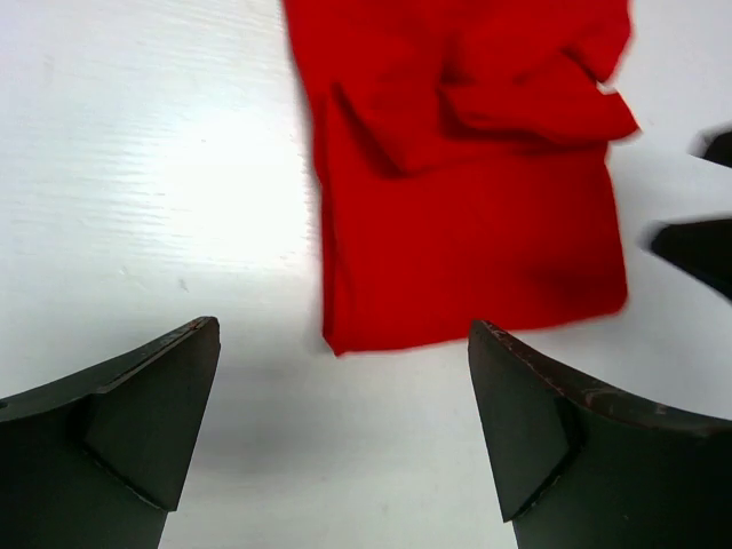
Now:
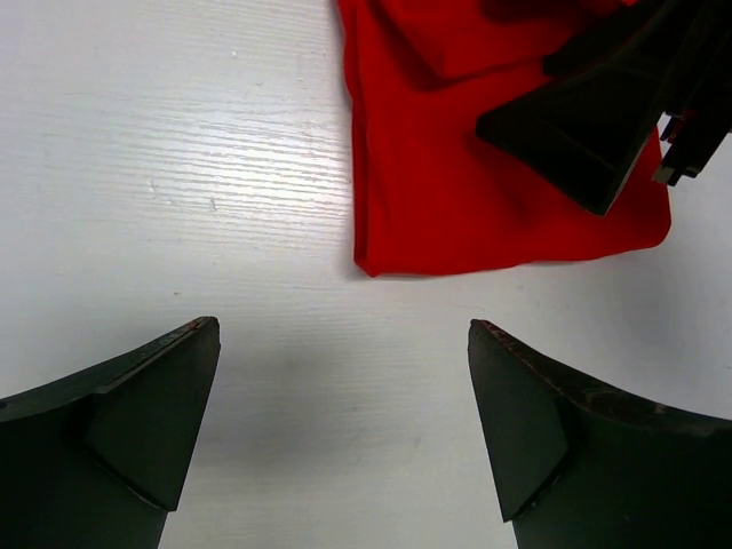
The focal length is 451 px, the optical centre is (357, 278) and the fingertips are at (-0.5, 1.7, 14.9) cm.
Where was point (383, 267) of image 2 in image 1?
[350, 340]
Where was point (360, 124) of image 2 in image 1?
[328, 206]
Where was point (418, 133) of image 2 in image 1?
[383, 215]
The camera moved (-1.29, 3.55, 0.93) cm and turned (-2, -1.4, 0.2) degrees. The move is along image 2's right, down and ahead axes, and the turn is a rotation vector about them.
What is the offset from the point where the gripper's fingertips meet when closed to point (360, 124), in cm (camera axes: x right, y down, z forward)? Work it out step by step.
Match in image 1: (328, 206)
Lens distortion: small
With the camera's turn undone = (328, 206) rotated by (2, 1.4, -0.2) degrees = (339, 190)
Shift in y = 190 - 124 = 66 px
Pixels from centre = 190 - 278 = -88 px
Depth = (focal length * move down - pixels from centre * move ahead) / shift = (451 * 3.55 - (-88) * 0.93) / 66 = (1601.05 - (-81.84)) / 66 = 1682.89 / 66 = 25.5 cm
Right of the camera = (x - centre x) * depth / focal length = (360 - 357) * 25.5 / 451 = 0.2 cm
Down from the camera = (y - centre y) * depth / focal length = (124 - 278) * 25.5 / 451 = -8.7 cm
From the fingertips = (right, down, depth) - fingertips = (0.2, -8.7, 25.5) - (-0.5, 1.7, 14.9) = (0.7, -10.4, 10.6) cm
Between the fingers? no
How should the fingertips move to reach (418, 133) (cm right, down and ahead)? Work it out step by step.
Match in image 1: (383, 215)
Lens distortion: small
With the camera's turn undone = (383, 215) rotated by (2, 1.4, -0.2) degrees = (394, 199)
Shift in y = 199 - 133 = 66 px
Pixels from centre = 199 - 278 = -79 px
Depth = (focal length * move down - pixels from centre * move ahead) / shift = (451 * 3.55 - (-79) * 0.93) / 66 = (1601.05 - (-73.47)) / 66 = 1674.52 / 66 = 25.4 cm
Right of the camera = (x - centre x) * depth / focal length = (418 - 357) * 25.4 / 451 = 3.4 cm
Down from the camera = (y - centre y) * depth / focal length = (133 - 278) * 25.4 / 451 = -8.2 cm
From the fingertips = (right, down, depth) - fingertips = (3.4, -8.2, 25.4) - (-0.5, 1.7, 14.9) = (3.9, -9.9, 10.5) cm
Between the fingers? no
